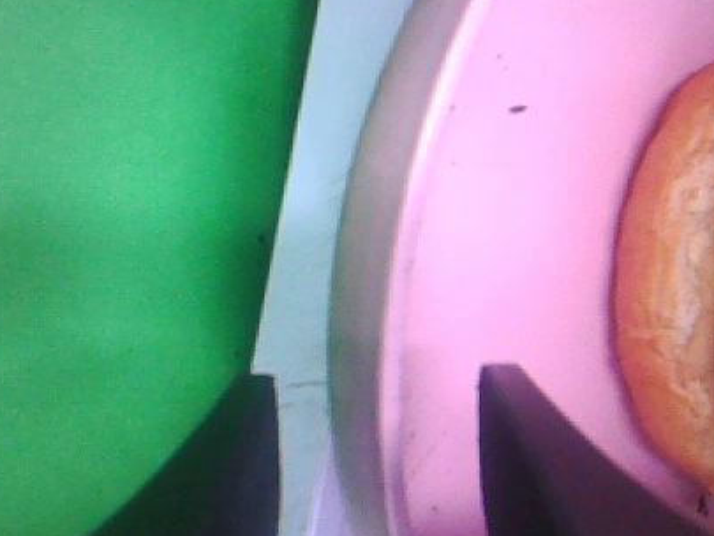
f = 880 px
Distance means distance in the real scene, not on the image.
Please determine how far apart the point at (221, 136) and the point at (6, 122) are. Tell me briefly.
About 4.2 centimetres.
Is the point at (113, 36) further back in the scene than the point at (226, 524)? (Y/N)
Y
Work out how far the point at (6, 122) is from the camera's viewpoint. Tell me briefly.
Approximately 15.7 centimetres.
Work out how far the point at (113, 36) is from the point at (185, 39). Tell me briefly.
Somewhere around 1.5 centimetres.
What's the z-distance of the point at (221, 136) from the camera? Tell me briefly.
18.2 centimetres from the camera.
How far does the point at (669, 297) lie from the point of view of this shot? Tell me briefly.
Approximately 16.8 centimetres.
what is distance of the point at (471, 231) to the camera
Answer in a sentence.
The camera is 16.2 centimetres from the point at (471, 231).
